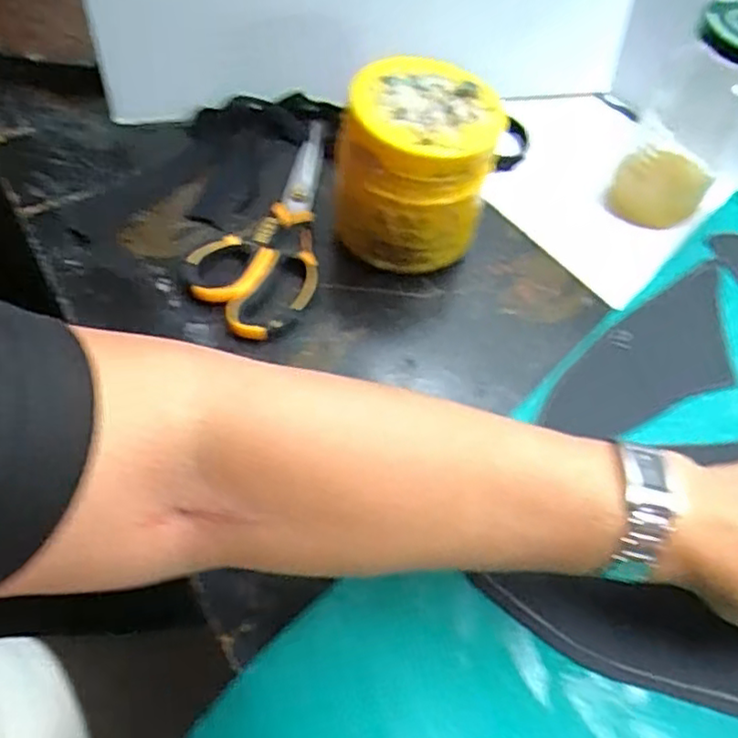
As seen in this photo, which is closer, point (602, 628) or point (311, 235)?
point (602, 628)

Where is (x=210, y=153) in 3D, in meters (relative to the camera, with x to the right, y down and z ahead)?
(-0.117, -0.159, 0.489)

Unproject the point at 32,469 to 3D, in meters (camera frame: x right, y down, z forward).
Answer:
(-0.093, 0.028, 0.183)

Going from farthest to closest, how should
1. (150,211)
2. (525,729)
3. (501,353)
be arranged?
(150,211)
(501,353)
(525,729)

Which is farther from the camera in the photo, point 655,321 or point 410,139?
point 655,321

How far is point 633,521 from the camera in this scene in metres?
0.260

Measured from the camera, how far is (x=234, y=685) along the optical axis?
30.7cm

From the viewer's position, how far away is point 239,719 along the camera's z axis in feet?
0.995

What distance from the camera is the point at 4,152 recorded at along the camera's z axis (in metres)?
0.499

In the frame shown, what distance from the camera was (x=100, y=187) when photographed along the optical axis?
18.76 inches

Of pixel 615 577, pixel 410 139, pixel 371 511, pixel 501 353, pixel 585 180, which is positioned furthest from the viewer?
pixel 585 180

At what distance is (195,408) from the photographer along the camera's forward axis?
216 mm

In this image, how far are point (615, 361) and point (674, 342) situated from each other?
44mm

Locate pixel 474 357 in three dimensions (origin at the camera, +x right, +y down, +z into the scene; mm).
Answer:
(65, -7, 406)

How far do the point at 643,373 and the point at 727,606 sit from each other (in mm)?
165

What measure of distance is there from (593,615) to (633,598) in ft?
0.079

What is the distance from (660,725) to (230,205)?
0.391m

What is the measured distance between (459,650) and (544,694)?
0.044 metres

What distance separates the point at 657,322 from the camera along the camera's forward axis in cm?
42.8

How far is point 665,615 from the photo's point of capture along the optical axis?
1.087 feet

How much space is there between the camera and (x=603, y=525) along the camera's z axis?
10.11 inches

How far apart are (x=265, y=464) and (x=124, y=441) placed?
0.151 feet

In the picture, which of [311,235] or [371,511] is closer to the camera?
[371,511]
